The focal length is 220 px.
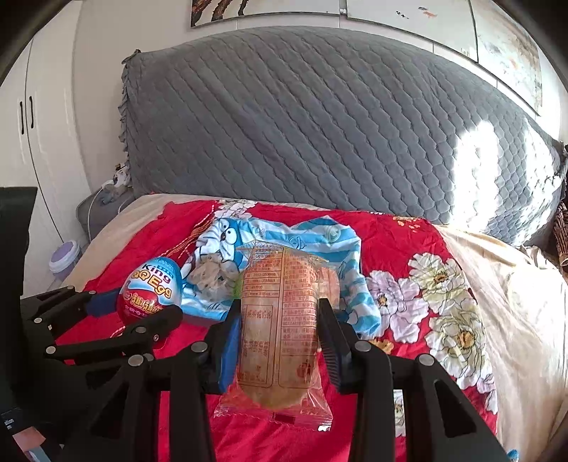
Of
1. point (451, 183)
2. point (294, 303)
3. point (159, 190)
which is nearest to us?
point (294, 303)

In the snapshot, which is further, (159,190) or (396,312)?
(159,190)

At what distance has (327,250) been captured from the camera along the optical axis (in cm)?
41.3

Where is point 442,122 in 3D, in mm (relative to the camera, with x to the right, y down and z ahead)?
(454, -356, 410)

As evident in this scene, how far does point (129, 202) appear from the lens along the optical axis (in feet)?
2.367

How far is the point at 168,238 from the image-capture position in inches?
18.29

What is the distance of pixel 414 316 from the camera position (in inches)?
11.74

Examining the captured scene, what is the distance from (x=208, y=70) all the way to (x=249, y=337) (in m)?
0.684

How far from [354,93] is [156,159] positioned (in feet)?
2.163

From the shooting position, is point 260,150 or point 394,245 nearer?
point 394,245

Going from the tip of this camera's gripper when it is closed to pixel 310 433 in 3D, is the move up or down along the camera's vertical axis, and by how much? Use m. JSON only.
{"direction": "down", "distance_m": 0.180}

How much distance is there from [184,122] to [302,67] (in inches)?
15.03

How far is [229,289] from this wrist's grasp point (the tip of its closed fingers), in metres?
0.234

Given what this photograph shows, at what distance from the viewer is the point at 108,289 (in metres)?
0.336

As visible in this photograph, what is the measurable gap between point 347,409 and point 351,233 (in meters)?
0.293

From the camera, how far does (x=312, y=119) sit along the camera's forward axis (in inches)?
19.88

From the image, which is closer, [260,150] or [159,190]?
[260,150]

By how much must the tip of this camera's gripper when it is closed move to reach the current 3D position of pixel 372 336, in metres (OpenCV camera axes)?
(0.134, 0.090, 0.155)

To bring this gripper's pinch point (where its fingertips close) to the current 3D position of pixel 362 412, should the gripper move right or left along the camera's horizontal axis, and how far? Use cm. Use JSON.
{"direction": "right", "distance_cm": 2.2}

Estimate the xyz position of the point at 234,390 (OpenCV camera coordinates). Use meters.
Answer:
(-0.022, 0.068, 0.088)

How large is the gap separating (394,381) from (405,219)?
1.772ft

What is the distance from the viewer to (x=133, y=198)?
2.398 ft

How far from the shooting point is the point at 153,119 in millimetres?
548

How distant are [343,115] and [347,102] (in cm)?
4.1

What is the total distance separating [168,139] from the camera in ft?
1.921

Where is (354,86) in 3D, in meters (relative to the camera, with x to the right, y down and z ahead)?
(0.190, -0.419, 0.430)

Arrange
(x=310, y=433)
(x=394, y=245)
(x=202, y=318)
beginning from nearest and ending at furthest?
(x=310, y=433) → (x=202, y=318) → (x=394, y=245)
